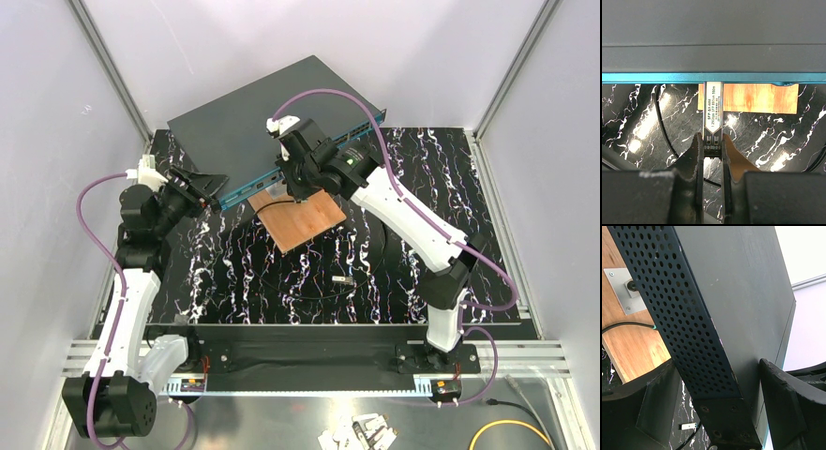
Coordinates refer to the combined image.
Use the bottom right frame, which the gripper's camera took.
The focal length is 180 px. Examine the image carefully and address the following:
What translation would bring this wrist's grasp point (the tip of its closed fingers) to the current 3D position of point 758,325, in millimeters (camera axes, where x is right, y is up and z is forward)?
(35, 33, 18)

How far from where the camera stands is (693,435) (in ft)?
1.674

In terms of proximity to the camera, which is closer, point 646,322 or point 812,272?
point 646,322

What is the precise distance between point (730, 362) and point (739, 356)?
0.015 meters

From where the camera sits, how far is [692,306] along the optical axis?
102 millimetres

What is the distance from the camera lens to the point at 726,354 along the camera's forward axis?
10.7 centimetres

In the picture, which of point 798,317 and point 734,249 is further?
point 798,317

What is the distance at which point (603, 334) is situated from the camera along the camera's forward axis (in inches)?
13.80

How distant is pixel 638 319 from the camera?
0.422 m

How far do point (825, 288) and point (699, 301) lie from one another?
3.151ft

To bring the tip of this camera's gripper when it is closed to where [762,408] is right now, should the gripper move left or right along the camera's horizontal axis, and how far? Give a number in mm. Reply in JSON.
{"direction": "right", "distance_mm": 31}

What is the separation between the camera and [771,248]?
0.323 metres

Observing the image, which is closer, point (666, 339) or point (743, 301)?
point (666, 339)

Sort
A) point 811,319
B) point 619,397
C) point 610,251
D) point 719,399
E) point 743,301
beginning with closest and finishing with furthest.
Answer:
point 619,397, point 719,399, point 743,301, point 610,251, point 811,319

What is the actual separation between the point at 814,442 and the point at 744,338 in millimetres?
81

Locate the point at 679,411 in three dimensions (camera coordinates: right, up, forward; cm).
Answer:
(-9.2, -19.6, 48.6)

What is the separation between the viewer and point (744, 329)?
0.138 meters

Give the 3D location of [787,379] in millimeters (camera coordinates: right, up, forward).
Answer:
(40, -23, 97)

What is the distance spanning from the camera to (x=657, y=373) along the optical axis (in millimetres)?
105

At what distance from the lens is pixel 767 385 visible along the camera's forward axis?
123 mm

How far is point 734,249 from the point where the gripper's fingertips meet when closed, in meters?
0.099

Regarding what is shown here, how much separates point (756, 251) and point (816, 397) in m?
0.198

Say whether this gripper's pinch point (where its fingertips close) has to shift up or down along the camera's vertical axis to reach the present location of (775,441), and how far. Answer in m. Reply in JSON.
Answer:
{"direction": "down", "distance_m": 0.041}

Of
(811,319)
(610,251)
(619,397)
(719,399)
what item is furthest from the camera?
(811,319)

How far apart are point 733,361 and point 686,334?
0.109 ft

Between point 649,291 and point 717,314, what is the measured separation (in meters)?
0.043

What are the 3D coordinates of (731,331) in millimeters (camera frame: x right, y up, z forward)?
(12, 4, 119)
